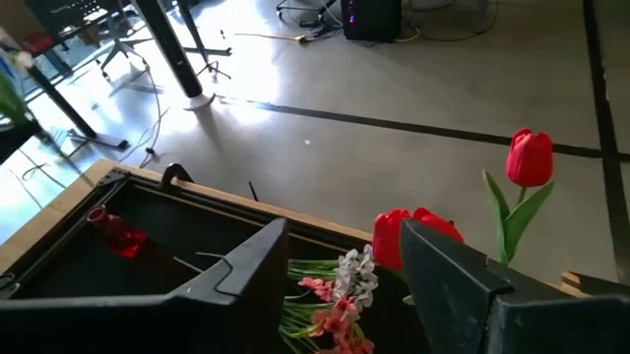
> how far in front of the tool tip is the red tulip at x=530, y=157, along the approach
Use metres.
Still 0.140 m.
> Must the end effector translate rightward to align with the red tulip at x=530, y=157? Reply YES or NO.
YES
